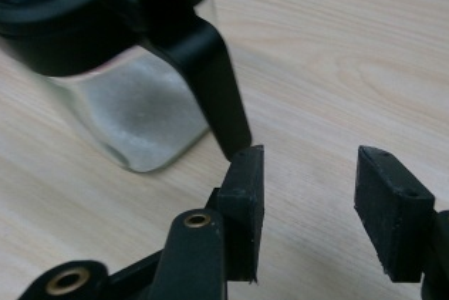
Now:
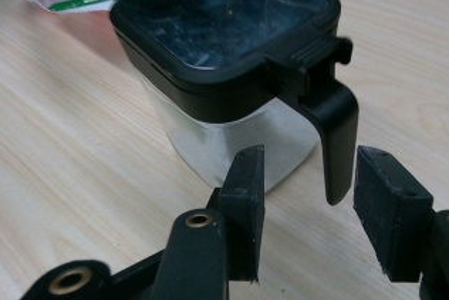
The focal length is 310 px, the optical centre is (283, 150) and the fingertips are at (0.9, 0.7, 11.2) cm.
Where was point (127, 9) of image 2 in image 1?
out of view
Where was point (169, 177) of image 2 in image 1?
[69, 157]
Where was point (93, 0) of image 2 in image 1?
out of view
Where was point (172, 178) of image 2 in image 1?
[72, 158]
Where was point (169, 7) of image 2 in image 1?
out of view
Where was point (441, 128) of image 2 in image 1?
[359, 79]
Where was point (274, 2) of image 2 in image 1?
out of view
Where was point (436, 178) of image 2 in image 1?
[353, 128]
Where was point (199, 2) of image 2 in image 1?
out of view
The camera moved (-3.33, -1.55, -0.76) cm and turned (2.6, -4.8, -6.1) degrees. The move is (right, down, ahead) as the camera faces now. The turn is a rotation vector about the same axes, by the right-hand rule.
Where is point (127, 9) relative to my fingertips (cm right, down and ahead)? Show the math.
Match in image 1: out of view, so can't triangulate
Depth ≈ 12.1 cm
Right of the camera = (x − centre x) × depth ÷ focal length = (127 − 283) × 12.1 ÷ 310 = -6.1 cm
Down from the camera = (y − centre y) × depth ÷ focal length = (9 − 150) × 12.1 ÷ 310 = -5.5 cm
From the fingertips = (right, down, depth) − fingertips = (-6.1, -5.5, 12.1) − (0.9, 0.7, 11.2) = (-7.0, -6.2, 0.9) cm
Between the fingers? no
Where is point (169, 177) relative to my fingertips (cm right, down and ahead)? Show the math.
Match in image 1: (69, 157)
Lens distortion: small
With the camera's turn undone = (69, 157) rotated by (-2.6, 4.8, 6.1) degrees = (105, 150)
Disparity in x = 105 − 169 = -64 px
Pixels from centre = 105 − 283 = -178 px
Depth = (focal length × move right − pixels from centre × move ahead) ÷ disparity = (310 × (-3.33) − (-178) × (-0.76)) ÷ (-64) = (-1032.3 − 135.28) ÷ (-64) = -1167.58 ÷ (-64) = 18.2 cm
Right of the camera = (x − centre x) × depth ÷ focal length = (169 − 283) × 18.2 ÷ 310 = -6.7 cm
Down from the camera = (y − centre y) × depth ÷ focal length = (177 − 150) × 18.2 ÷ 310 = 1.6 cm
From the fingertips = (right, down, depth) − fingertips = (-6.7, 1.6, 18.2) − (0.9, 0.7, 11.2) = (-7.6, 0.9, 7.0) cm
Between the fingers? no
